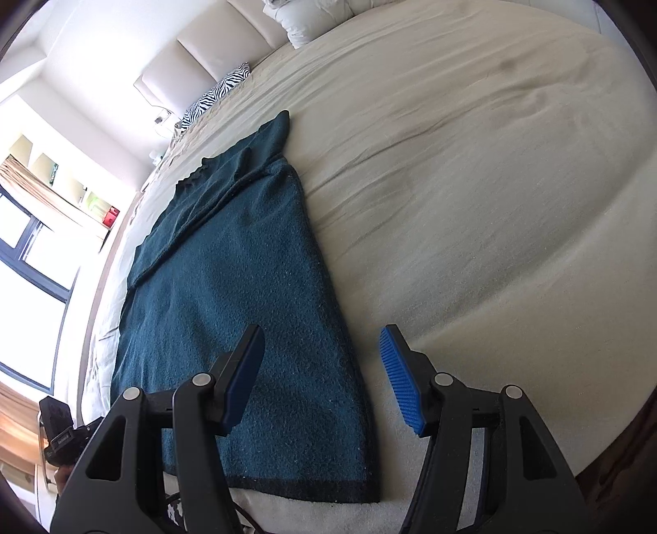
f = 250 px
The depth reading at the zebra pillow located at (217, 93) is 1.129 metres.
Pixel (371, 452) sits 0.101 metres from the camera.
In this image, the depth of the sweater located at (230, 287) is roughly 0.222 metres.
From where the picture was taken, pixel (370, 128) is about 0.226 metres away.
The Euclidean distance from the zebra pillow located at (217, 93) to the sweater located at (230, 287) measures 1.458 metres.
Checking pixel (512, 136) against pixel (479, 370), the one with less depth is pixel (479, 370).
